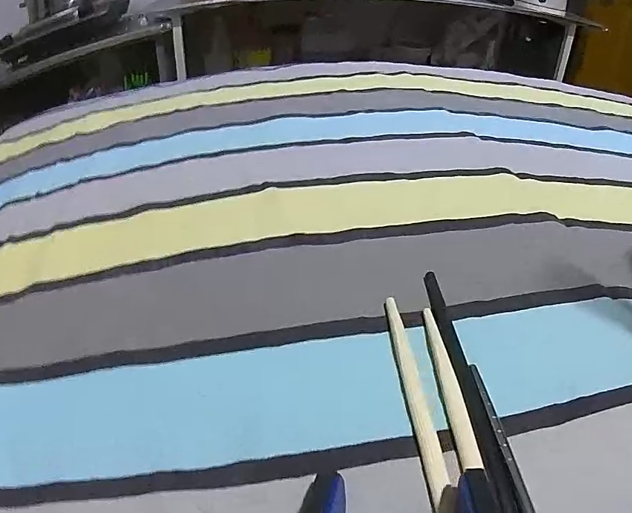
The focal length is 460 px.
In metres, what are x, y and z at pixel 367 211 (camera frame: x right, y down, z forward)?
(0.024, -0.022, 0.221)

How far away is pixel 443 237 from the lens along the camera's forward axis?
203mm

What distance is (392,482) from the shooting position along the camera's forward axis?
0.117 metres

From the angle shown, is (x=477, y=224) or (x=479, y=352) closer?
(x=479, y=352)

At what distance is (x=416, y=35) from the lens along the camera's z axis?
1.343 metres

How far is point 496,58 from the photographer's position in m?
1.371

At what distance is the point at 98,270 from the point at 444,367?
160mm

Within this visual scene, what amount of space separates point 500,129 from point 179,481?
0.996ft

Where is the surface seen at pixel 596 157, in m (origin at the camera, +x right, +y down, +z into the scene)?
(0.200, -0.084, 0.290)

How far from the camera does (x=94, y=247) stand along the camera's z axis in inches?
8.45

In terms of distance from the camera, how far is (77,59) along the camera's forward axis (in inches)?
35.11

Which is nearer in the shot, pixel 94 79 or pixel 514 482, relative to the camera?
pixel 514 482

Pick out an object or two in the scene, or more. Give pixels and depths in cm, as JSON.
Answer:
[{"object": "striped cloth", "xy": [150, 365], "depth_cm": 15.6}, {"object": "black chopstick", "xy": [489, 418], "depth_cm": 12.9}]

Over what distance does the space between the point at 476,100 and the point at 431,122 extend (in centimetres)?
8.4

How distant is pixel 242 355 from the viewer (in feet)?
0.514

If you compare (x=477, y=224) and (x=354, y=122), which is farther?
(x=354, y=122)

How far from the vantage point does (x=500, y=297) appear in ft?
0.567

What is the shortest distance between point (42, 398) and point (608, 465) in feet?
0.666
